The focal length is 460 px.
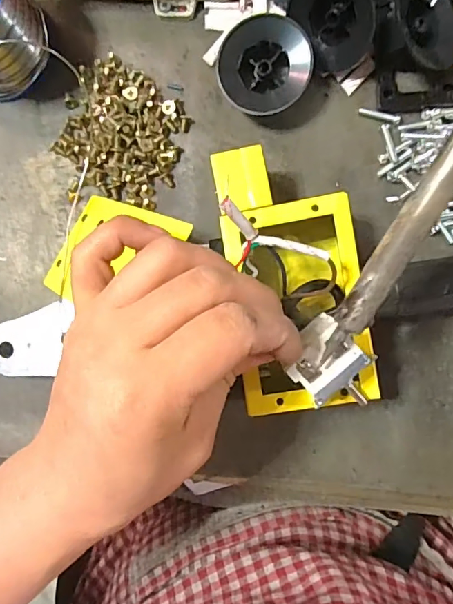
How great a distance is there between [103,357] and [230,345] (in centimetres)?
4.3

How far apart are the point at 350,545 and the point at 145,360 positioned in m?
0.222

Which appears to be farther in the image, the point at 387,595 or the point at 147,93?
the point at 147,93

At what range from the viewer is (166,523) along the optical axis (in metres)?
0.327

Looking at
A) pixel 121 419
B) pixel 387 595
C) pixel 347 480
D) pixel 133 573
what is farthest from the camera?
pixel 133 573

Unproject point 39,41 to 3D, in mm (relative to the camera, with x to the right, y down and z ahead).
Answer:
(-107, -149, 257)

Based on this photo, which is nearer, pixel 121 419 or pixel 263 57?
pixel 121 419

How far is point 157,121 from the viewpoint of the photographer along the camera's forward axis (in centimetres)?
26.1

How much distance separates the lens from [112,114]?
0.258 metres

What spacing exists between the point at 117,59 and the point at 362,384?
0.224 metres

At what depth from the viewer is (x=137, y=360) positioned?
0.484ft

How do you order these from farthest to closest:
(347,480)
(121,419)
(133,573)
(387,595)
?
(133,573), (347,480), (387,595), (121,419)

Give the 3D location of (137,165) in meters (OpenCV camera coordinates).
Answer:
(-0.051, -0.078, 0.261)

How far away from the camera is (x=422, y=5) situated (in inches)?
9.58

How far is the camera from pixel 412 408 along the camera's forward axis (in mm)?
256

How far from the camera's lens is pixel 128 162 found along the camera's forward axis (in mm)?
259

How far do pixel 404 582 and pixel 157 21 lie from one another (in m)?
0.338

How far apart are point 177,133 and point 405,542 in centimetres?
29.0

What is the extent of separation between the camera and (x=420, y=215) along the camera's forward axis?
6.37 inches

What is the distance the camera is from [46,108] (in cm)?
27.0

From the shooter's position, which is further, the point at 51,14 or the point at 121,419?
the point at 51,14

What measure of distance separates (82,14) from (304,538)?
1.123 feet

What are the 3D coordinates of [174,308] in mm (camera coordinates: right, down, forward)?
(-18, 2, 158)
